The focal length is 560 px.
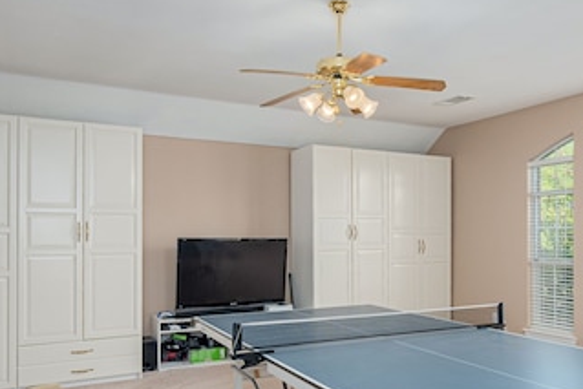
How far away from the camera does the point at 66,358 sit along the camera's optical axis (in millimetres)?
4899

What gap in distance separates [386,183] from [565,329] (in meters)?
2.47

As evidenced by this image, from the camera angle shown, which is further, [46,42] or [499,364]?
[46,42]

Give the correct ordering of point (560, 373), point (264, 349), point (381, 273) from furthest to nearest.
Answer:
point (381, 273) > point (264, 349) > point (560, 373)

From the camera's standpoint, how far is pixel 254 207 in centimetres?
632

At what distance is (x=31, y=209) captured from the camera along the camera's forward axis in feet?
16.1

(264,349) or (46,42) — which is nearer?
(264,349)

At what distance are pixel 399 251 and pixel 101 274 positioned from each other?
325 centimetres

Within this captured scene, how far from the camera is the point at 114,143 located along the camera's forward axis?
17.2 ft

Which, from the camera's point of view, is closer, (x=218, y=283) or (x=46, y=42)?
(x=46, y=42)

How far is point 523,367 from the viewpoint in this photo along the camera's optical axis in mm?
2266

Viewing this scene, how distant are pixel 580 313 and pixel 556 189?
1272 mm

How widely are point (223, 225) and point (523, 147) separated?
3327 millimetres

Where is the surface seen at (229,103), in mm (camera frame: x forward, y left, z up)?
(5726, 597, 885)

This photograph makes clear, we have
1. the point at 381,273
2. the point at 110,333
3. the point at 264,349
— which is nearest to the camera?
the point at 264,349

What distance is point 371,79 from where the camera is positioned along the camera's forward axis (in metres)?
2.98

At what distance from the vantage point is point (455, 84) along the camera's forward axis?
16.3ft

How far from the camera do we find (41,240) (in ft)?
16.1

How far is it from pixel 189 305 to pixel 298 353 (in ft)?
10.1

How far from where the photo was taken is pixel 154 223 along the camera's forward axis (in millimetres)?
5849

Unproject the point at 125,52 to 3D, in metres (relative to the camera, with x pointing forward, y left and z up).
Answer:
(4.30, 1.20, 1.02)

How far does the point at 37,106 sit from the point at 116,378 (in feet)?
8.35

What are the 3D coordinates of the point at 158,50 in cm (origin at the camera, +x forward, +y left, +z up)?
(424, 95, 102)
